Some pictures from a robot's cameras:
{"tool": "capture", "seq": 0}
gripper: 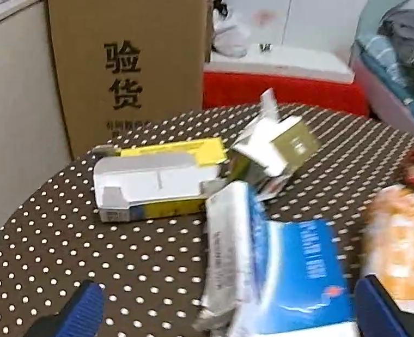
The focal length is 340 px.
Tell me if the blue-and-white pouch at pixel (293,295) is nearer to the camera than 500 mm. Yes
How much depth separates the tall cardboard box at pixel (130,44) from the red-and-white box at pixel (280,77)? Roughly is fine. 457 mm
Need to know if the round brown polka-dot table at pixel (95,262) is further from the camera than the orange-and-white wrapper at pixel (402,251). Yes
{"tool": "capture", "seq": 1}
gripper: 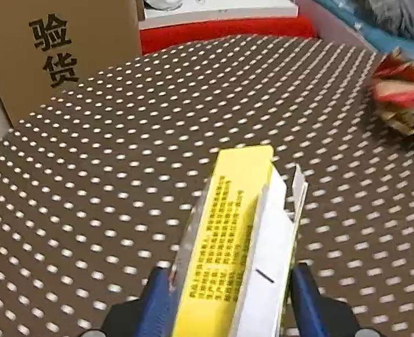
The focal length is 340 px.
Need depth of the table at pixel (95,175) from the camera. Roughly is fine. 205 mm
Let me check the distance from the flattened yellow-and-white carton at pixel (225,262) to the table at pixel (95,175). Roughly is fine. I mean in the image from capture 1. 127 mm
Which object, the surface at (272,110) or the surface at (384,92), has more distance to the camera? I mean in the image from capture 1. The surface at (272,110)
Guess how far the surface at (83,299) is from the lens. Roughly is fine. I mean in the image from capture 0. 97 mm
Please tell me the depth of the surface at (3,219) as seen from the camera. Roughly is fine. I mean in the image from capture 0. 694 mm
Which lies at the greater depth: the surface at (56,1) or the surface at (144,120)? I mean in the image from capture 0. The surface at (144,120)
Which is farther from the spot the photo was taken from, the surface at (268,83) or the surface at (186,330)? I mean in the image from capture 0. The surface at (268,83)
